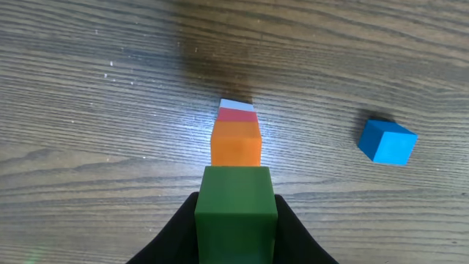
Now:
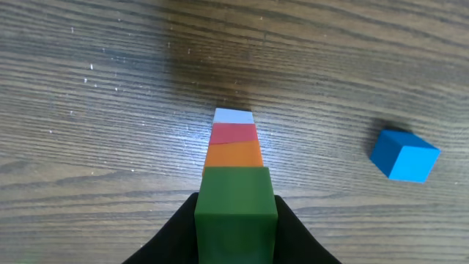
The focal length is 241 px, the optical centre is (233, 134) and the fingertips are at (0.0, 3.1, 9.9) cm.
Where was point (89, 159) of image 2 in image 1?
[105, 147]
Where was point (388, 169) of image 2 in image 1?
[373, 155]
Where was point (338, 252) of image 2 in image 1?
[332, 236]
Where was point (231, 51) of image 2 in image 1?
[233, 50]
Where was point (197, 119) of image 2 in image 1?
[202, 110]
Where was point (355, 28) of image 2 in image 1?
[339, 29]
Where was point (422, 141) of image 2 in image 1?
[405, 130]
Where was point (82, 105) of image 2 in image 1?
[101, 97]
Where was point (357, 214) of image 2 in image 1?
[349, 199]
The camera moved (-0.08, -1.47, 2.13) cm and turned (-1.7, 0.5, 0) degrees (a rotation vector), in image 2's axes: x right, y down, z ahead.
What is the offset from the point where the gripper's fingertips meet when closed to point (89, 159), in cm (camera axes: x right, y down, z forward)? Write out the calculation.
Match in image 1: (105, 147)
Lens distortion: small
With the camera's turn undone = (105, 147) rotated by (1.7, -0.5, 0) degrees = (102, 140)
Disparity in y = 140 - 159 = -19 px
Pixels from centre = 140 - 134 = 6 px
Depth = (focal length × move down - pixels from centre × move ahead) / disparity = (241 × (-1.47) - 6 × 2.13) / (-19) = (-354.27 - 12.78) / (-19) = -367.05 / (-19) = 19.3 cm
Right of the camera ≈ -11.7 cm
Down from the camera ≈ 2.0 cm
From the fingertips = (right, down, depth) - fingertips = (-11.7, 2.0, 19.3) - (0.0, 3.1, 9.9) = (-11.7, -1.1, 9.4) cm
Between the fingers? no
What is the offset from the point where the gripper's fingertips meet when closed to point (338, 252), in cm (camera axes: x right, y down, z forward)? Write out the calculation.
Match in image 1: (332, 236)
Lens distortion: small
With the camera's turn undone = (332, 236) rotated by (1.7, -0.5, 0) degrees = (328, 227)
Disparity in y = 227 - 252 = -25 px
Pixels from centre = 227 - 134 = 93 px
Depth = (focal length × move down - pixels from centre × move ahead) / disparity = (241 × (-1.47) - 93 × 2.13) / (-25) = (-354.27 - 198.09) / (-25) = -552.36 / (-25) = 22.1 cm
Right of the camera = (x - centre x) × depth / focal length = (338 - 233) × 22.1 / 241 = 9.6 cm
Down from the camera = (y - centre y) × depth / focal length = (252 - 134) × 22.1 / 241 = 10.8 cm
From the fingertips = (right, down, depth) - fingertips = (9.6, 10.8, 22.1) - (0.0, 3.1, 9.9) = (9.6, 7.7, 12.2) cm
Between the fingers? no
